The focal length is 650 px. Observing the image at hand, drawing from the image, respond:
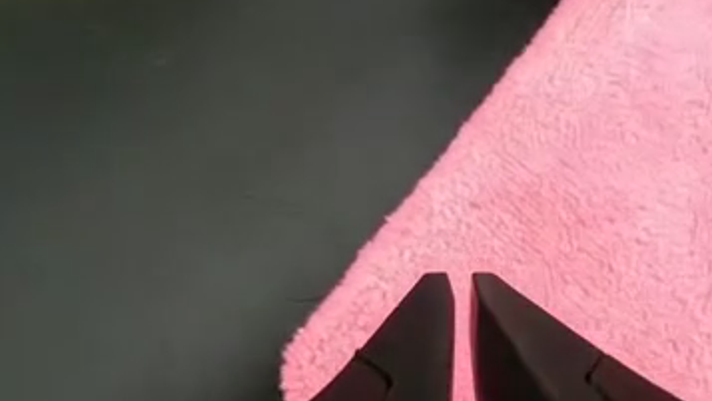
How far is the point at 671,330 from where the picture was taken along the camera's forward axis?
0.170m

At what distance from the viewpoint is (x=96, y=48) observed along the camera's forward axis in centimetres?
18.3

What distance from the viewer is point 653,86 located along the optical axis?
18.7 cm

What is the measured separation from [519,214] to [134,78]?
0.112m

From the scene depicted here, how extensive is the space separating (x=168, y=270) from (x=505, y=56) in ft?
0.382

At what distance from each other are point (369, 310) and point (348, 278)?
1.1 cm

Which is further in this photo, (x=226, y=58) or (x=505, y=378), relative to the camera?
(x=226, y=58)

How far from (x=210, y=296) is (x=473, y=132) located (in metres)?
0.084

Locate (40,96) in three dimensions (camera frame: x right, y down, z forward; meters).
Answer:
(-0.084, -0.028, 0.178)

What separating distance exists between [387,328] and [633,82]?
140mm

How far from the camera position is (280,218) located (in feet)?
0.578

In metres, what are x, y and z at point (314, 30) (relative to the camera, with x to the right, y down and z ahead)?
(-0.012, -0.050, 0.193)

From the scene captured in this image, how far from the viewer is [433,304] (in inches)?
3.57

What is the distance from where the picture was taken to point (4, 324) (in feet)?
0.532

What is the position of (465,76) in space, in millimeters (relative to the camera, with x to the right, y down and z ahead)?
(33, -37, 194)

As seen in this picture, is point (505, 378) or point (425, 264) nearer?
point (505, 378)

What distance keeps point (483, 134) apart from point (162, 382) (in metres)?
0.107

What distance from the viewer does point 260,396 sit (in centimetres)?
16.4

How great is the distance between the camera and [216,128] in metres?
0.181

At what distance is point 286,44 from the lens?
7.49 inches
